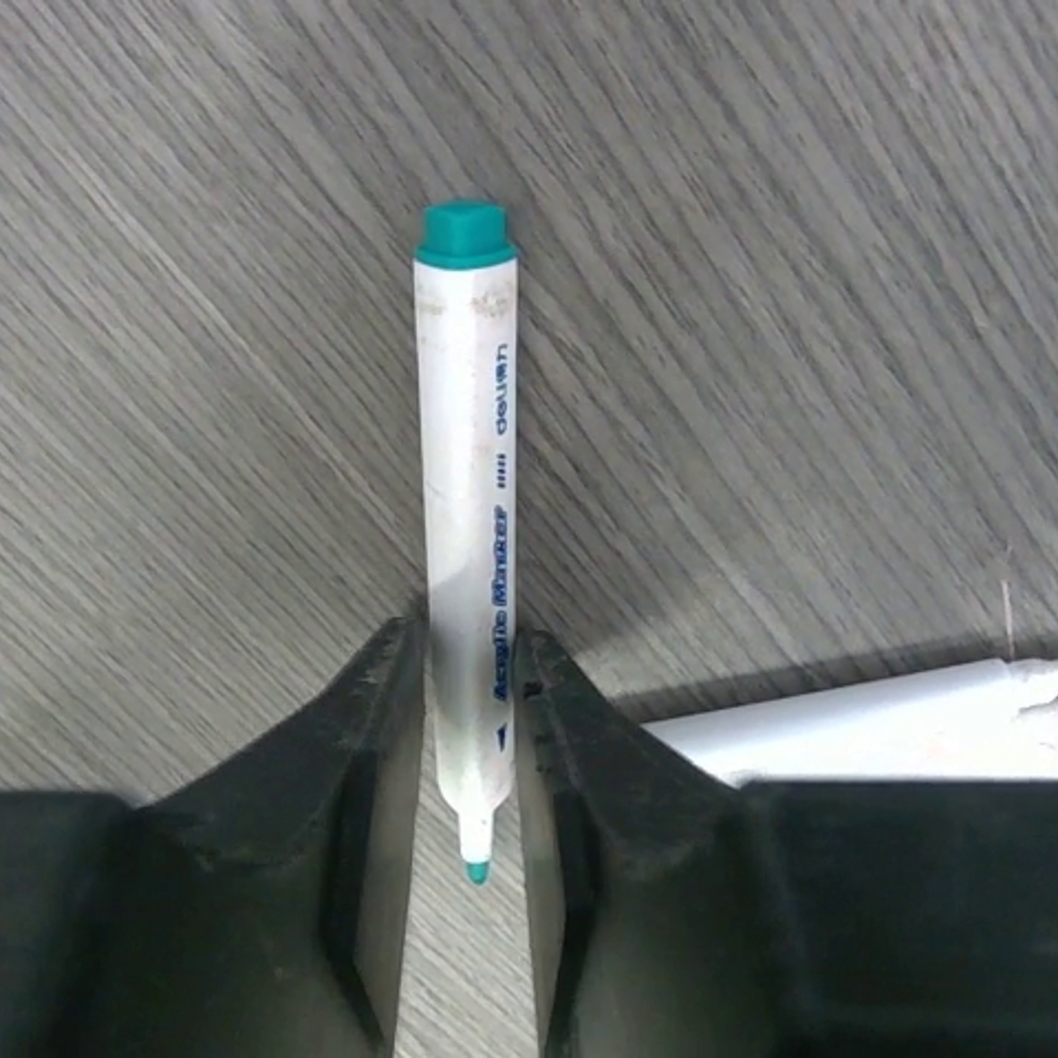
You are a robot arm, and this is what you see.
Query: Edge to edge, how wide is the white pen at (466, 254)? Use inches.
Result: about 0.5in
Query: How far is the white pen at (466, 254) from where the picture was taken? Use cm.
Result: about 11.7cm
